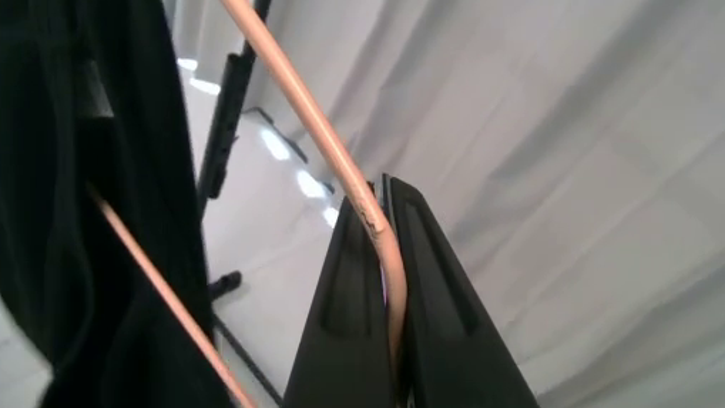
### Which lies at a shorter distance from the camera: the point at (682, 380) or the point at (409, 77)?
the point at (682, 380)

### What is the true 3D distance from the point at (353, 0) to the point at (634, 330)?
~4 ft

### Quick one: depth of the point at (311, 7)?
~5 ft

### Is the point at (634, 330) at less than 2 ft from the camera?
nope

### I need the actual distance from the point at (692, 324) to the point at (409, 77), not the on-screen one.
~3 ft

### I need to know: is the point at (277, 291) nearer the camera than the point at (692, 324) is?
nope

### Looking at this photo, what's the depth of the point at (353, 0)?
~4 ft

